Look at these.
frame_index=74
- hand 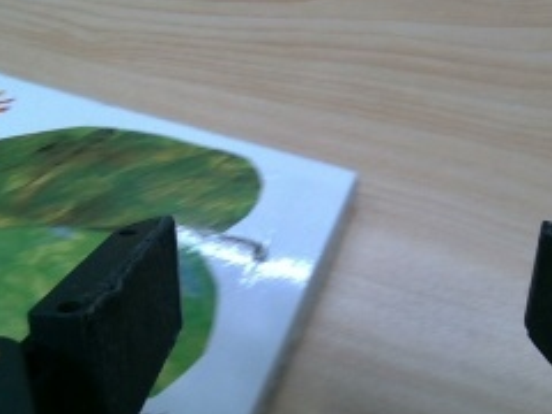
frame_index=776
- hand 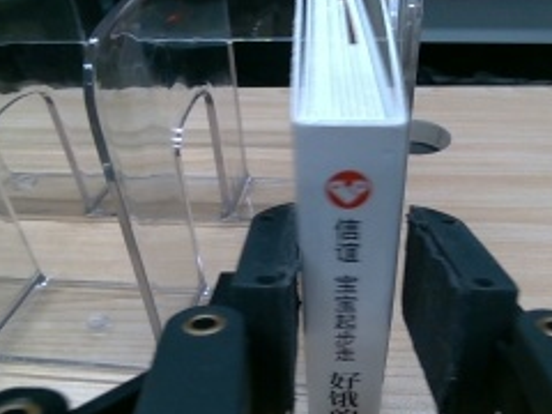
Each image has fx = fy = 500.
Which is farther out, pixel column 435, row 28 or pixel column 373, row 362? pixel column 435, row 28
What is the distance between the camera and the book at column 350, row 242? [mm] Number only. 75
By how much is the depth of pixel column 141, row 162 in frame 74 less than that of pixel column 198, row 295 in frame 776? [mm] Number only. 53
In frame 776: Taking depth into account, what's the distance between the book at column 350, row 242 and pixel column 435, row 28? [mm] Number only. 1740
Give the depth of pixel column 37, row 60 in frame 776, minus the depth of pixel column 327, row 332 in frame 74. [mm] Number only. 99
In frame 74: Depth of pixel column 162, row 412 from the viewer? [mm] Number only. 121
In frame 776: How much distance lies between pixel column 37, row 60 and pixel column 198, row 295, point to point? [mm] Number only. 132
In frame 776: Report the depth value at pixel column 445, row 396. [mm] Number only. 76
